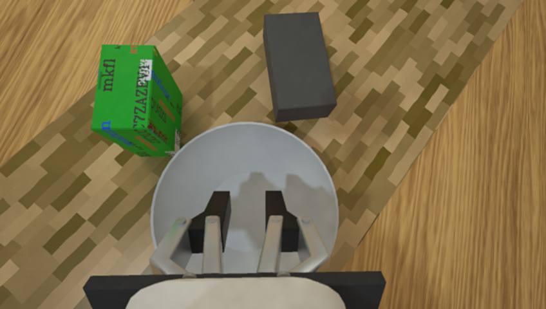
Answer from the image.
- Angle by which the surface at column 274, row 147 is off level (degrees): 46 deg
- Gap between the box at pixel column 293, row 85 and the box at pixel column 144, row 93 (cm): 8.0 centimetres
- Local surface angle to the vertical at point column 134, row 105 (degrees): 90 deg
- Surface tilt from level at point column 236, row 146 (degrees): 44 deg
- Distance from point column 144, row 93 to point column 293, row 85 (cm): 11.2 centimetres
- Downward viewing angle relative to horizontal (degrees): 76 deg
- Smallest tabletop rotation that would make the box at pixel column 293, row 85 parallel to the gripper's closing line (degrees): 83 deg
